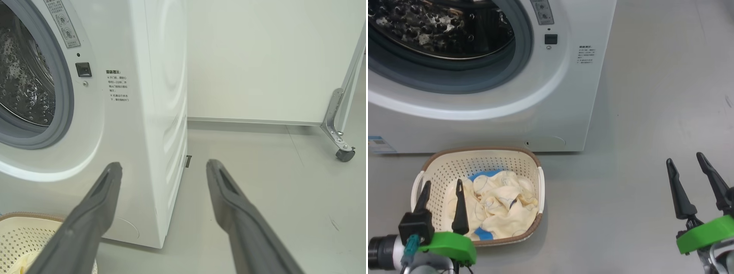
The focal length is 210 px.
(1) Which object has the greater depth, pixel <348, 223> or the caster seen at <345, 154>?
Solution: caster seen at <345, 154>
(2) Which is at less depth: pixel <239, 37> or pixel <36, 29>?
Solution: pixel <36, 29>
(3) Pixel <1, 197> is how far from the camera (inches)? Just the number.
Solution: 21.5
